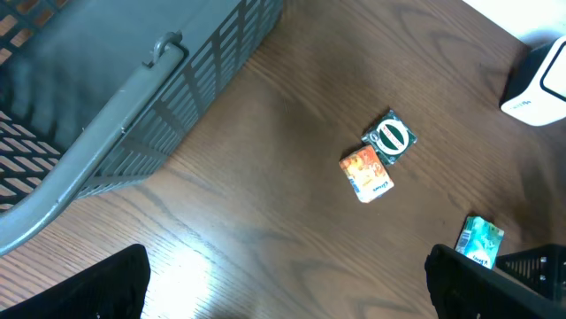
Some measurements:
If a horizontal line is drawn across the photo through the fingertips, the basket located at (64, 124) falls above it.
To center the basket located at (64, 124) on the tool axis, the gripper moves 311 millimetres left and 59 millimetres down.
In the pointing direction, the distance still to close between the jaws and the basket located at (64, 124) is 309 millimetres.
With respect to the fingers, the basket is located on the left.
